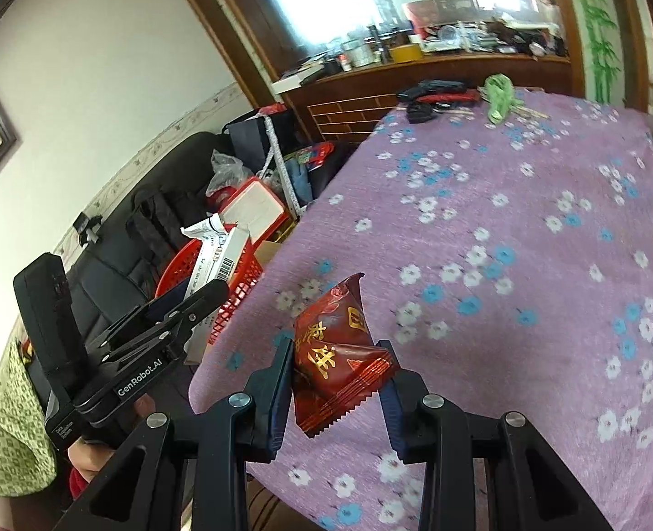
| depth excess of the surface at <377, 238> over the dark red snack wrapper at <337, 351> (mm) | 255 |
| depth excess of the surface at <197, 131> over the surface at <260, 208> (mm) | 390 |
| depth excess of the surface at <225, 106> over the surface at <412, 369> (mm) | 1199 |
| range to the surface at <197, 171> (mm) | 1167 |
